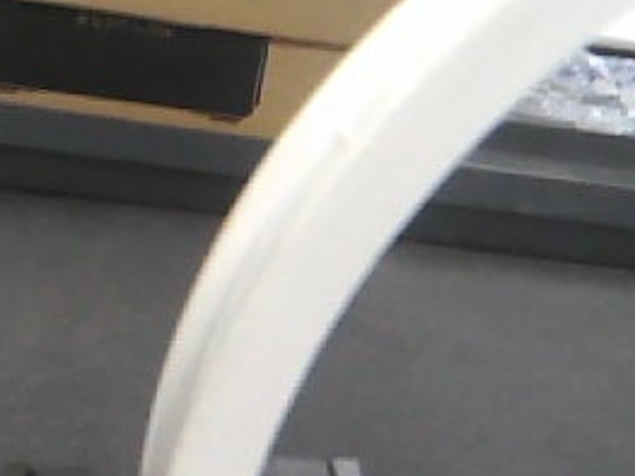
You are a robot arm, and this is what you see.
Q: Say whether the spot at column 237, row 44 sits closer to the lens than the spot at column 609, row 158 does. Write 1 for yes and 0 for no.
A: 1
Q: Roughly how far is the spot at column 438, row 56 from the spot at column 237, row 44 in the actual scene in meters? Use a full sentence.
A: The straight-line distance between the spot at column 438, row 56 and the spot at column 237, row 44 is 0.911 metres.
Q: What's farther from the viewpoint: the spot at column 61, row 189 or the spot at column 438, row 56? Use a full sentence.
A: Between the spot at column 61, row 189 and the spot at column 438, row 56, the greater distance from the camera belongs to the spot at column 61, row 189.
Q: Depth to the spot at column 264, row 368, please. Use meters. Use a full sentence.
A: Seen from the camera, the spot at column 264, row 368 lies at a depth of 0.088 metres.
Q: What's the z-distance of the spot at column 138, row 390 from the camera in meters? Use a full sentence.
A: In this image, the depth of the spot at column 138, row 390 is roughly 0.744 metres.
